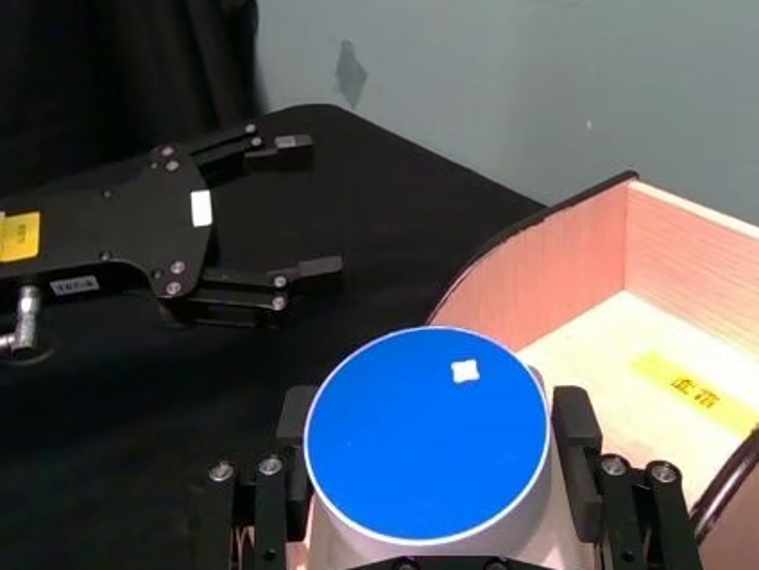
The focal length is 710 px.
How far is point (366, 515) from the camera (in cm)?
12.1
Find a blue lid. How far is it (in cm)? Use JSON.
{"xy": [426, 431], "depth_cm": 13.4}
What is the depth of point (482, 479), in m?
0.12
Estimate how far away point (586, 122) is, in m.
0.50
